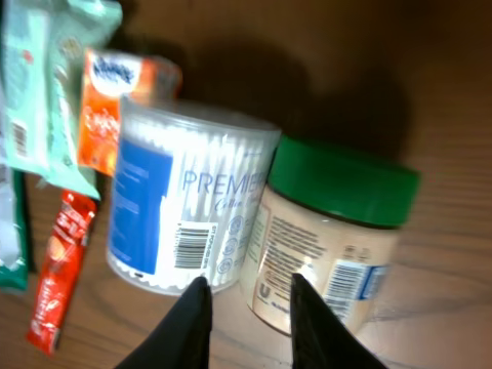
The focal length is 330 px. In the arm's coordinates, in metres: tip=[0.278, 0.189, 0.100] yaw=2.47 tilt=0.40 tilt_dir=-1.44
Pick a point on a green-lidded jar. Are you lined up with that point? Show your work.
Green-lidded jar: pixel (339, 195)
Going straight down, the gripper lands at: (278, 246)
Gap right in the picture ≈ 0.024 m
Gap up in the picture ≈ 0.024 m
Picture right, in the arm's axes = (cos(yaw), sin(yaw)) = (cos(2.47), sin(2.47)) = (-0.783, 0.622)
Picture up, in the arm's axes = (-sin(yaw), cos(yaw)) = (-0.622, -0.783)
Move = gap right × picture right + gap up × picture up = 0.024 × (-0.783, 0.622) + 0.024 × (-0.622, -0.783) = (-0.034, -0.004) m
New position = tip + move = (0.278, 0.189) + (-0.034, -0.004) = (0.244, 0.185) m
Length of the move = √((-0.034)² + (-0.004)²) = 0.034 m
Lined up (within 0.02 m)? 0.034 ≥ 0.02, so no
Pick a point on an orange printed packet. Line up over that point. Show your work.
Orange printed packet: pixel (142, 77)
Going straight down, the gripper lands at: (278, 246)
Gap right in the picture ≈ -0.085 m
Gap up in the picture ≈ 0.079 m
Picture right, in the arm's axes = (cos(yaw), sin(yaw)) = (cos(2.47), sin(2.47)) = (-0.783, 0.622)
Picture up, in the arm's axes = (-sin(yaw), cos(yaw)) = (-0.622, -0.783)
Move = gap right × picture right + gap up × picture up = -0.085 × (-0.783, 0.622) + 0.079 × (-0.622, -0.783) = (0.017, -0.115) m
New position = tip + move = (0.278, 0.189) + (0.017, -0.115) = (0.295, 0.074) m
Length of the move = √(0.017² + (-0.115)²) = 0.116 m
Lined up before moving (within 0.02 m)? 0.116 ≥ 0.02, so no
